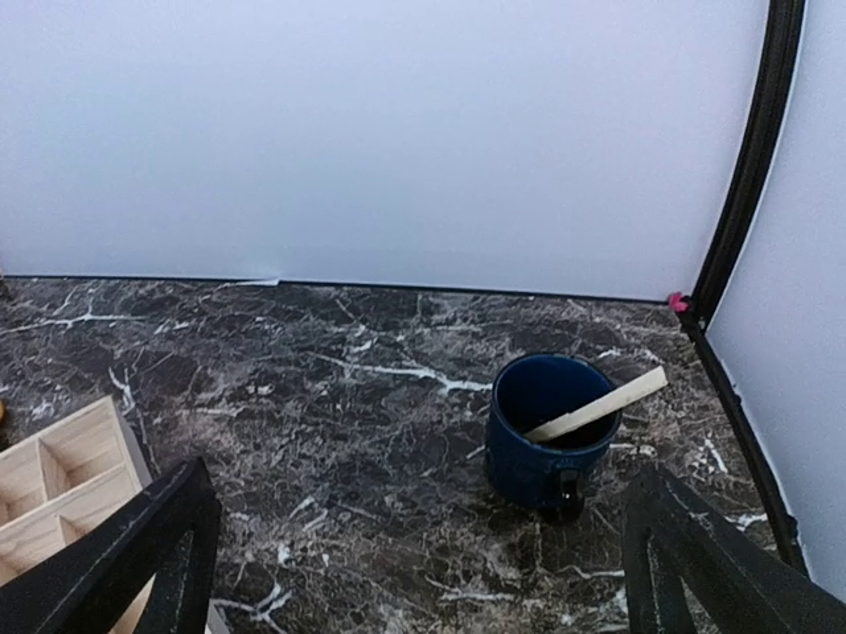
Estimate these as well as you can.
(1) Within the frame, could more equal-width items be lined up side by side to the right of the flat wooden stick located at (598, 404) than to its left?
Solution: No
(2) Would packing the flat wooden stick located at (598, 404) away shrink the tally of items right of the gripper in the camera's view?
Solution: Yes
